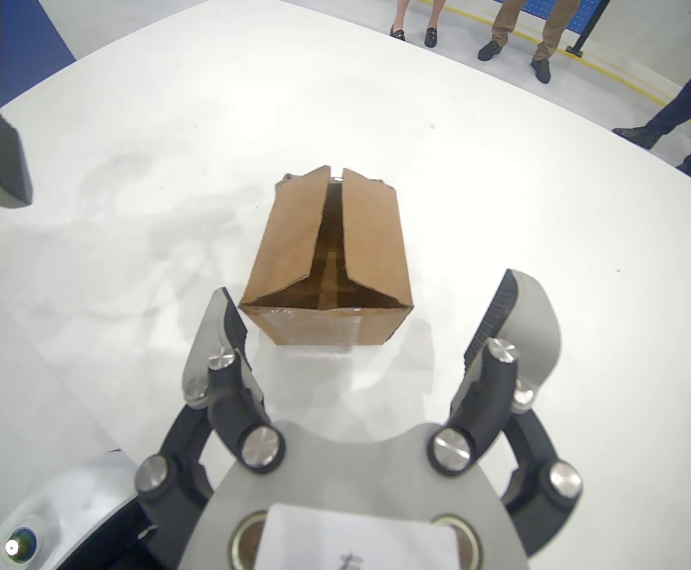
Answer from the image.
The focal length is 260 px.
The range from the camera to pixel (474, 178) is 11.1 inches.
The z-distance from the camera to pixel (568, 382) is 7.5 inches.
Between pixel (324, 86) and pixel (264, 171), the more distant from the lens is pixel (324, 86).
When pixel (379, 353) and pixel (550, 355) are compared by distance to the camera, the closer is pixel (550, 355).
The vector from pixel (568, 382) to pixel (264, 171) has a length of 12.7 inches.
